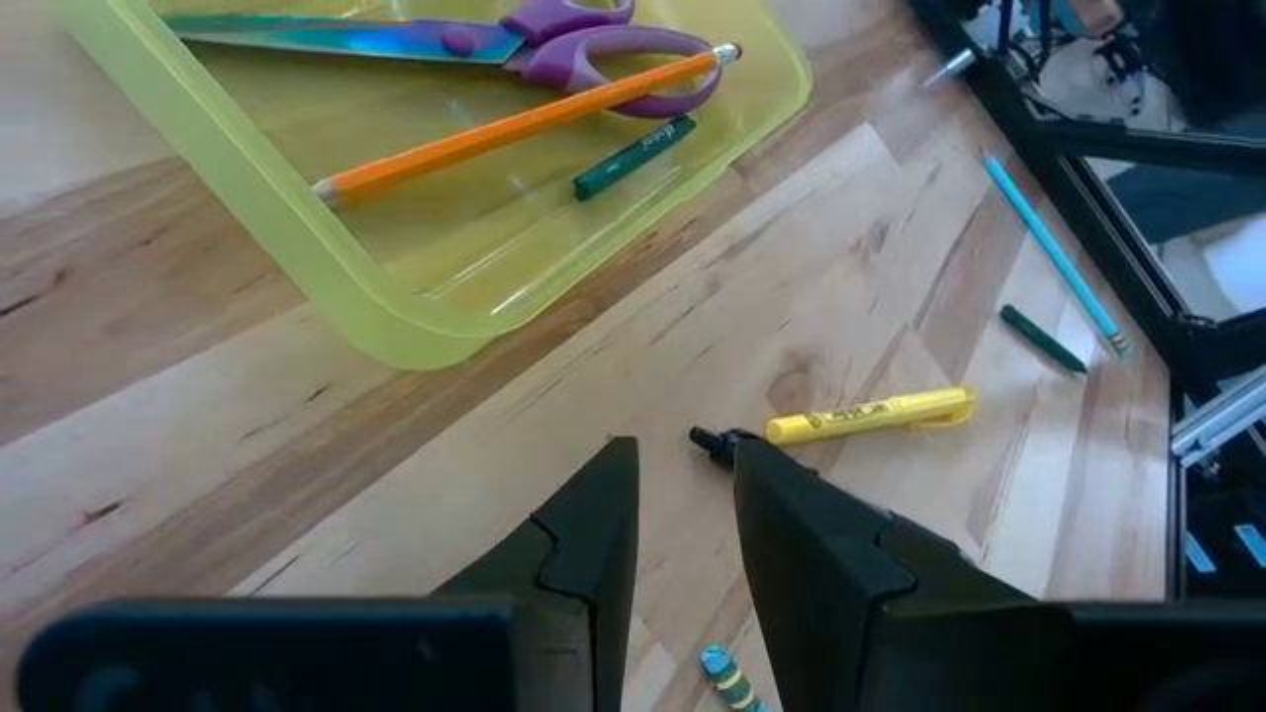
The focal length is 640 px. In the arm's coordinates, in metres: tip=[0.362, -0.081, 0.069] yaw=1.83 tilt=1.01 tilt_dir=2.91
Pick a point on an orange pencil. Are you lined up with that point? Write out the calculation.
Orange pencil: pixel (519, 127)
Going straight down, the gripper lands at: (511, 545)
Offset right in the picture: about -0.020 m
Offset up in the picture: about 0.115 m
Picture right, in the arm's axes = (cos(yaw), sin(yaw)) = (cos(1.83), sin(1.83)) = (-0.256, 0.967)
Picture up, in the arm's axes = (-sin(yaw), cos(yaw)) = (-0.967, -0.256)
Move = offset right * picture right + offset up * picture up = -0.020 * (-0.256, 0.967) + 0.115 * (-0.967, -0.256) = (-0.106, -0.049) m
Target = tip + move = (0.362, -0.081) + (-0.106, -0.049) = (0.256, -0.130) m
Length of the move = sqrt((-0.106)^2 + (-0.049)^2) = 0.117 m
Lined up (within 0.02 m)? 0.117 >= 0.02, so no
